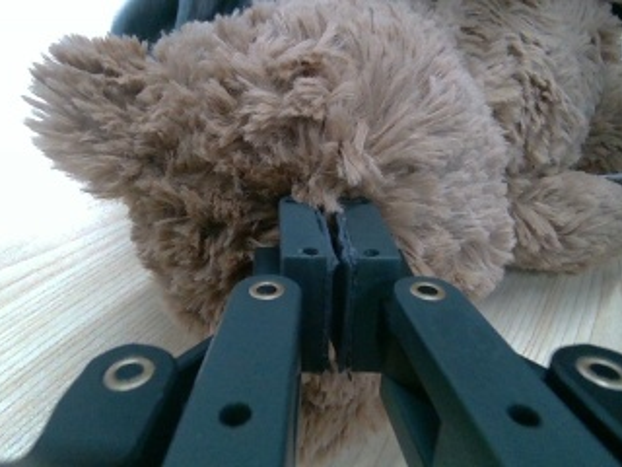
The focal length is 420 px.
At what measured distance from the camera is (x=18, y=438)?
5.68 inches

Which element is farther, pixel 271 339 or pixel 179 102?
pixel 179 102

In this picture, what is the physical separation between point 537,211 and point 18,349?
0.233 metres

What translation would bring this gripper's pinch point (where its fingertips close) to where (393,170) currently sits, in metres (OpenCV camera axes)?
(0.015, -0.018, -0.004)

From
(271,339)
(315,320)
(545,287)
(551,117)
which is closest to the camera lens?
(271,339)

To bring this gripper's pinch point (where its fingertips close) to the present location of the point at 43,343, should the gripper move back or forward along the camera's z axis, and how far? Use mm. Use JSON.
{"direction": "forward", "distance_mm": 55}

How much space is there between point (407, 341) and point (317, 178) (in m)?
0.048

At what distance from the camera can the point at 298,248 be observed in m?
0.085

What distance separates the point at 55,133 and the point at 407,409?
0.371 ft

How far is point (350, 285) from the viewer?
0.085 meters

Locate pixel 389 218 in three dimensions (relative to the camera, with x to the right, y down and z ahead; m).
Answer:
(0.020, -0.004, 0.108)

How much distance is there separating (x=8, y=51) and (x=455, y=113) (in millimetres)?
340

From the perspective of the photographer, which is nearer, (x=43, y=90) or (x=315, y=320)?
(x=315, y=320)

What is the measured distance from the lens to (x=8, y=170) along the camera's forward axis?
226mm

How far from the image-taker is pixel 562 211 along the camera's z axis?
0.651 ft

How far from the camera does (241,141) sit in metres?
0.104

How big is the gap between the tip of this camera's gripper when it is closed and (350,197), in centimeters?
1.3

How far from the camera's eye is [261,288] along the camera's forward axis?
0.254 ft

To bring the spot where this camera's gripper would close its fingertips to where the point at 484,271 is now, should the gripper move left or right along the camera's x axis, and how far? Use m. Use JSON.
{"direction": "right", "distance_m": 0.047}

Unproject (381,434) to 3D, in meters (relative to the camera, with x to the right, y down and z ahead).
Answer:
(0.026, 0.075, 0.158)

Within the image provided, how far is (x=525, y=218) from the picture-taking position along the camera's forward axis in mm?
199

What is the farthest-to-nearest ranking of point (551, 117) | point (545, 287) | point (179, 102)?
point (545, 287), point (551, 117), point (179, 102)

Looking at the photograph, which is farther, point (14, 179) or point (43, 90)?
point (14, 179)

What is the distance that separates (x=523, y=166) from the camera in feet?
0.654

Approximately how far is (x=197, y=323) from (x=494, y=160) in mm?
104

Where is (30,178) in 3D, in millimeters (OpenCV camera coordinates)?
(-154, -30, 224)

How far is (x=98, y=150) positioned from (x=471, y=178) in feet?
0.340
